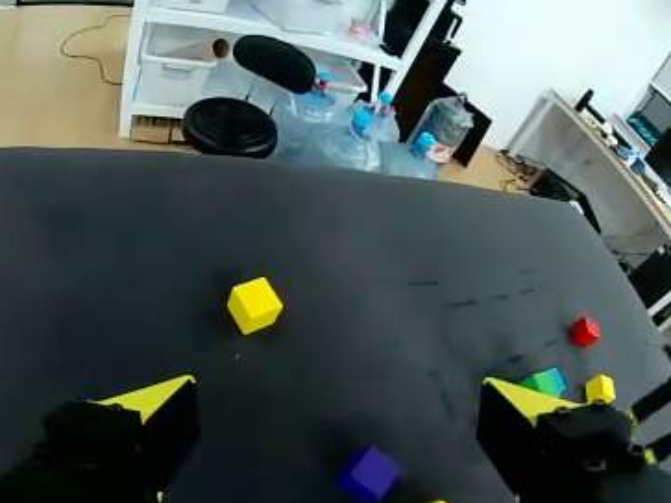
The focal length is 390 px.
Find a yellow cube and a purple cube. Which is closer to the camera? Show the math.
Yellow cube: pixel (254, 304), depth: about 29.1 cm
Purple cube: pixel (370, 474), depth: about 23.3 cm
Comparison: 23.3 < 29.1
Answer: purple cube
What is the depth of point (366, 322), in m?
0.361
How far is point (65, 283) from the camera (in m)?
0.257
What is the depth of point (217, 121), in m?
1.169
